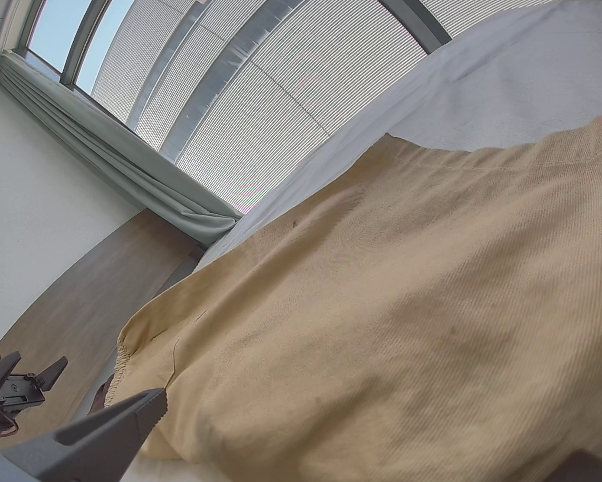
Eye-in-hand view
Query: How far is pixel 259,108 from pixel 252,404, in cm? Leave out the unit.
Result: 118.0
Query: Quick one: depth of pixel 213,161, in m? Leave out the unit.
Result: 1.130
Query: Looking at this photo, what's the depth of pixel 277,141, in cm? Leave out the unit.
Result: 107.7
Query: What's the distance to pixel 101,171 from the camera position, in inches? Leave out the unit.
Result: 37.9
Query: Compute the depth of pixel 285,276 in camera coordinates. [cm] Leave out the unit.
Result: 16.9
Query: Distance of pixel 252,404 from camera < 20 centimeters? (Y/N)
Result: Y
